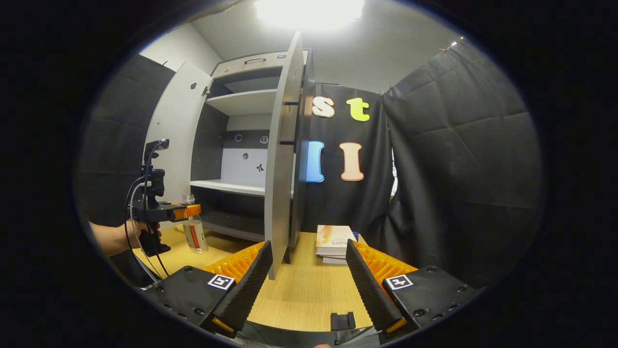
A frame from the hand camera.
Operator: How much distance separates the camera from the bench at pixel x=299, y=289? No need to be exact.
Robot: Maybe 37 centimeters.
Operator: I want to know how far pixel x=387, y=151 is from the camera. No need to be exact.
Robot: About 101 centimeters from the camera.
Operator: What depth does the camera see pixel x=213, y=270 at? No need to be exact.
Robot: Close to 8 centimeters.
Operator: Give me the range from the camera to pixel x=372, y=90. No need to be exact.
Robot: It's about 110 centimeters away.
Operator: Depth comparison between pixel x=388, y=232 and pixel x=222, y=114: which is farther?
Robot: Pixel x=388, y=232 is more distant.
